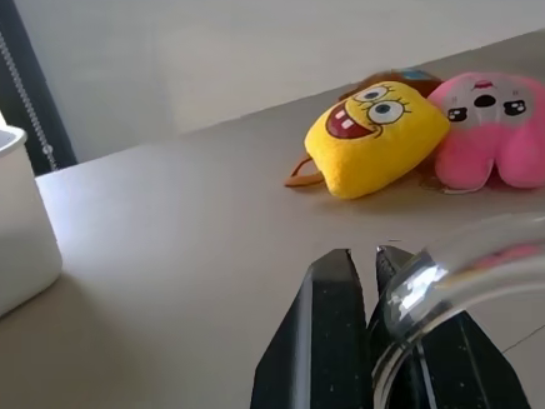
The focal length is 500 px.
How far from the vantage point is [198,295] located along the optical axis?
0.901 ft

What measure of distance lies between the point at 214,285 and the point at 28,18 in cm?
44.6

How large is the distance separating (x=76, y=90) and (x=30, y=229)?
0.379 meters

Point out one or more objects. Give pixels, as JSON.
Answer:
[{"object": "curved glass handle", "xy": [513, 252]}]

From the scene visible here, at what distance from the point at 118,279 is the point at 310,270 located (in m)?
0.244

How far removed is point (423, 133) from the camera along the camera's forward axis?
1.025 feet

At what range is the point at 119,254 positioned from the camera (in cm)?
32.7

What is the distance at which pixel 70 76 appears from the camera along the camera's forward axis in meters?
0.598

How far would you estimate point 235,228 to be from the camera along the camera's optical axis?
1.079 feet

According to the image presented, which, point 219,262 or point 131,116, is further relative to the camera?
point 131,116

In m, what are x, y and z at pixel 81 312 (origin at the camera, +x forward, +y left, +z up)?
(0.280, 0.105, -0.060)

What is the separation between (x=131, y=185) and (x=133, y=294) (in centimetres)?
14.9

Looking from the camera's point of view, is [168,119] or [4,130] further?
[168,119]

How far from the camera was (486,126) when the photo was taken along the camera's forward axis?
312 mm

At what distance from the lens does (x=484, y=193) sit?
315 millimetres

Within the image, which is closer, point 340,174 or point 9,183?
point 9,183

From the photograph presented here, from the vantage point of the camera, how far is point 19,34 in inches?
22.35

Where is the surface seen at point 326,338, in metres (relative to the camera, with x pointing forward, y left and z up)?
(0.065, -0.007, -0.018)
